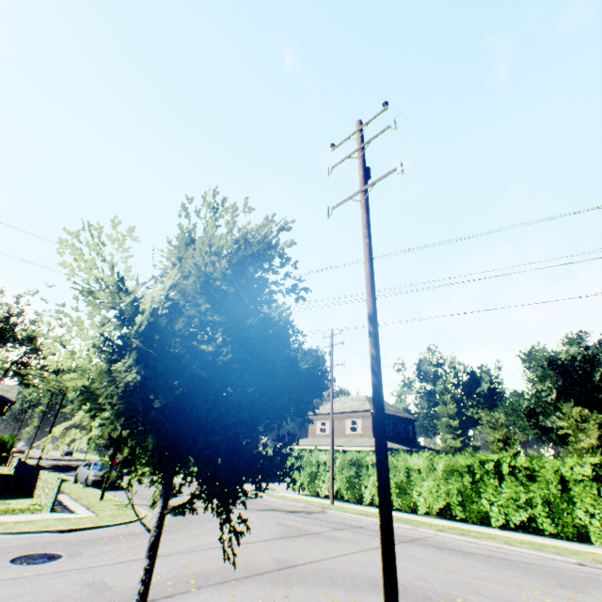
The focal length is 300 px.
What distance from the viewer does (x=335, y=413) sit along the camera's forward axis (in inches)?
1511

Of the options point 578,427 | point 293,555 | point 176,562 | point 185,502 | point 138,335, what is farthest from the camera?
point 578,427

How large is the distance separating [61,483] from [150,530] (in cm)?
1343

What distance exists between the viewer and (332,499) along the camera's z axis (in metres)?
19.4

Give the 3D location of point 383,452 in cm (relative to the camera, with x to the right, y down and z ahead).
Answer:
(142, 261, 518)

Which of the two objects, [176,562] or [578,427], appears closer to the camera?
[176,562]

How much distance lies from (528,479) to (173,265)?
18.0 m

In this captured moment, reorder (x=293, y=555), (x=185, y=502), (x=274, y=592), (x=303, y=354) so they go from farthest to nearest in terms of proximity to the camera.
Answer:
(x=303, y=354) > (x=293, y=555) > (x=274, y=592) > (x=185, y=502)

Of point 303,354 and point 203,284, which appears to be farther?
point 303,354

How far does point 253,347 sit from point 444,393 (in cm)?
8254

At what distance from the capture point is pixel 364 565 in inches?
339

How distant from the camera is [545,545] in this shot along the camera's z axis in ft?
38.2

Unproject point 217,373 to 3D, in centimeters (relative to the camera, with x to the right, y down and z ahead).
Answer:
(-134, 117, 483)

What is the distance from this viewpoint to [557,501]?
42.9 feet

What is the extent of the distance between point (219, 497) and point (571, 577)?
37.2 ft

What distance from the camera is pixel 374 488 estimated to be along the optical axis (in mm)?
19047

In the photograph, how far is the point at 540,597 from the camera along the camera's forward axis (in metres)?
7.12

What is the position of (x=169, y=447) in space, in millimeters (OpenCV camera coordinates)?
(-1743, 1943, 3998)

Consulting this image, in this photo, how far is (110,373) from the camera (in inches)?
163

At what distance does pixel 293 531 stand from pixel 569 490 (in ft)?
39.8

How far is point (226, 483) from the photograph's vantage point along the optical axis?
404cm

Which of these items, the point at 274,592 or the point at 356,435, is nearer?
the point at 274,592

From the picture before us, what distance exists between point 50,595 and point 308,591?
5295 millimetres
